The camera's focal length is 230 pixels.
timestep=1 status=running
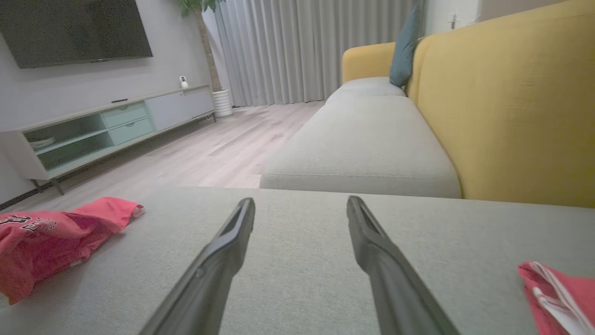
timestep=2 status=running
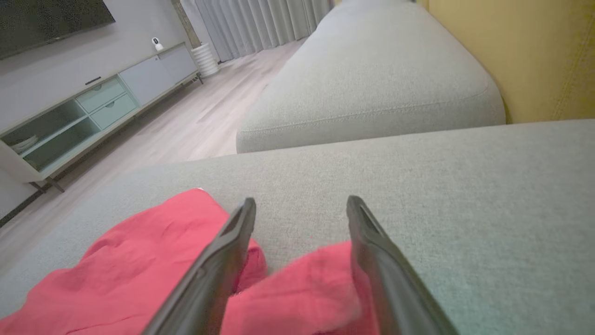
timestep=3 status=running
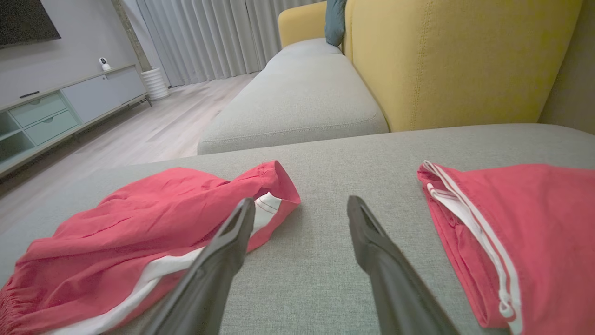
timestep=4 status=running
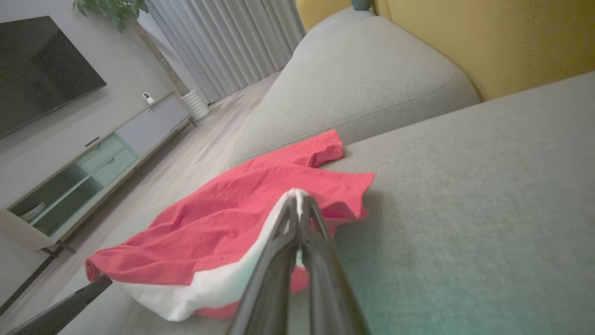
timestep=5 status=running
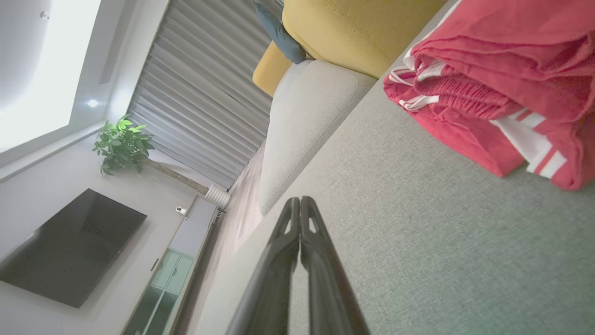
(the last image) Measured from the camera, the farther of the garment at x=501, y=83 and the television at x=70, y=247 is the television.
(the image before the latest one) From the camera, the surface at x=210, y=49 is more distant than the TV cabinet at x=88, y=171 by 5.3 feet.
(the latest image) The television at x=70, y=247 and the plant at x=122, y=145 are 5.1 feet apart.
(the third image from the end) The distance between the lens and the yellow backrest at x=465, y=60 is 1.4 feet.
